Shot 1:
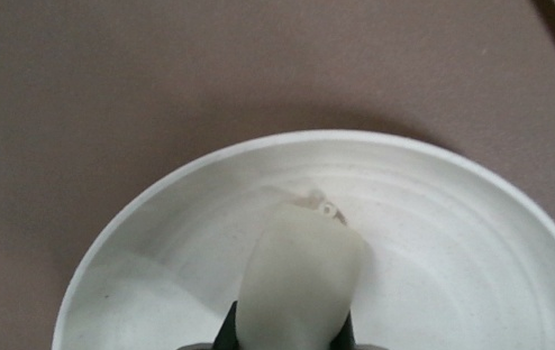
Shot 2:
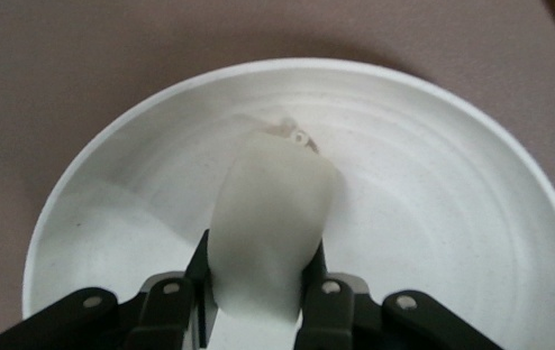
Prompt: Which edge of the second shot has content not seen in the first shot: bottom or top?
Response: bottom

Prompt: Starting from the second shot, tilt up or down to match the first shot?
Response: up

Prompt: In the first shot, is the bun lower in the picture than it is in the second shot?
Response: yes

